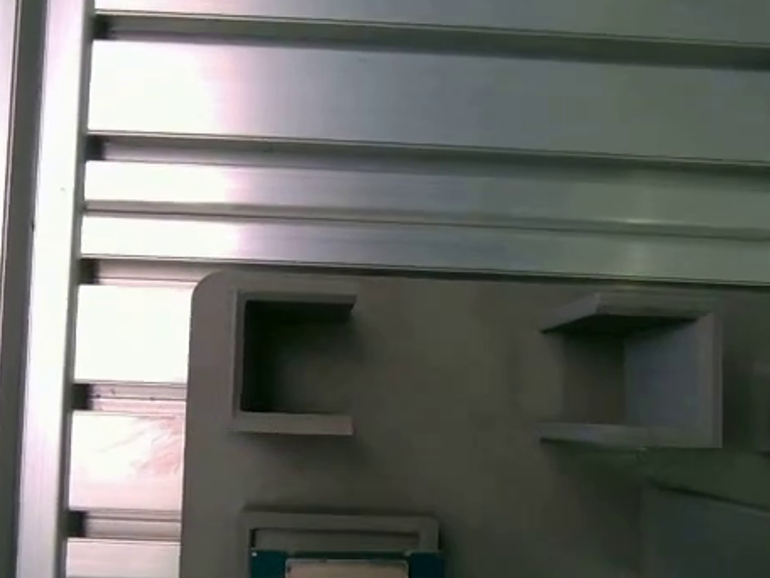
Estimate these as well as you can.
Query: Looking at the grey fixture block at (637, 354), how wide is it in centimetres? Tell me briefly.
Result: I'd estimate 4.7 centimeters.
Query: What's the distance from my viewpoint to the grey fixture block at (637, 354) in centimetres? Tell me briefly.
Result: 19.8 centimeters or so.
